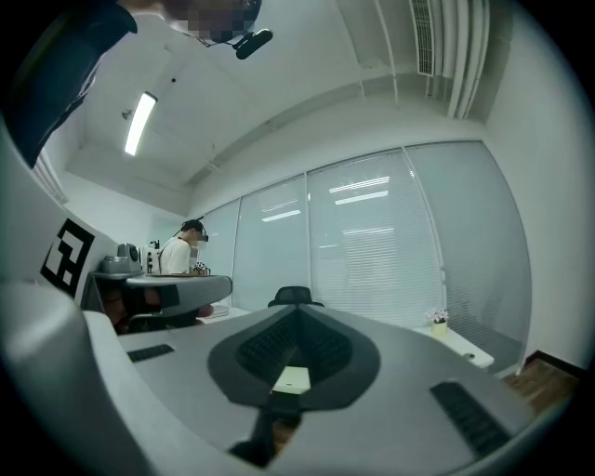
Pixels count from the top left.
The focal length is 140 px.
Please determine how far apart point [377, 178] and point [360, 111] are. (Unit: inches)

44.9

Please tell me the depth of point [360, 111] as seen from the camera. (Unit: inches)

54.6

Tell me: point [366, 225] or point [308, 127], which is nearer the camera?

point [366, 225]

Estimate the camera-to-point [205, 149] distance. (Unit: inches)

84.5

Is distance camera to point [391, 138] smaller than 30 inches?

No.

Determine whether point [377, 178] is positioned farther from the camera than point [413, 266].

Yes.

